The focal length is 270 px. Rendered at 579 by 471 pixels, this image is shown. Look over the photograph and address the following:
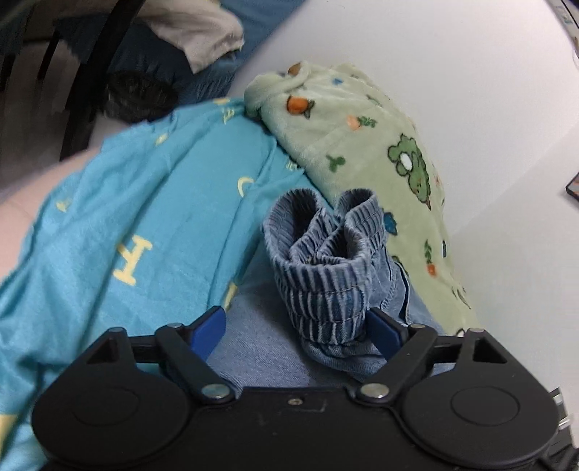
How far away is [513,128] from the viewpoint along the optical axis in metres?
0.830

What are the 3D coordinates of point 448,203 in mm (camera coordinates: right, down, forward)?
(706, -207, 1099)

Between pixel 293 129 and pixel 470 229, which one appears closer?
pixel 293 129

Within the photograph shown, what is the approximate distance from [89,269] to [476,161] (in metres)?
1.311

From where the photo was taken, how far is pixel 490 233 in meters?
0.975

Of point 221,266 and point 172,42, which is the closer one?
point 221,266

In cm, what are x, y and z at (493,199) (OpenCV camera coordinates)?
(95.8, -24.0, 103.8)

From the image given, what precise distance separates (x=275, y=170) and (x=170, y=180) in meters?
0.210

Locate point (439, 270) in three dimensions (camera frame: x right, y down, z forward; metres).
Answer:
(0.336, 0.052, 0.567)

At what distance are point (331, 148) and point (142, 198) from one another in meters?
0.384

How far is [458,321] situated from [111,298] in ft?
2.081

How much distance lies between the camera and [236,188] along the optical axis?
0.307 m

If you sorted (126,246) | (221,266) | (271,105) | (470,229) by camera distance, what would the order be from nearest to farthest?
(126,246)
(221,266)
(271,105)
(470,229)

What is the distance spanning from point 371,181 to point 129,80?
0.679 m

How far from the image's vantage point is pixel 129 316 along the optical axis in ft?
0.444

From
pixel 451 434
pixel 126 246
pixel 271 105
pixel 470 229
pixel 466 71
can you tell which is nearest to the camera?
pixel 451 434

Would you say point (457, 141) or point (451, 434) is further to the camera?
point (457, 141)

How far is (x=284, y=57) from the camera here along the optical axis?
2.799ft

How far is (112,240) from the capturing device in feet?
0.442

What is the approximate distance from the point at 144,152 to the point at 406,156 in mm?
540

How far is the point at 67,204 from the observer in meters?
0.134

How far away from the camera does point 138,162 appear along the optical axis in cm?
21.1

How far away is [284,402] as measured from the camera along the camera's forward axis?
0.057 meters
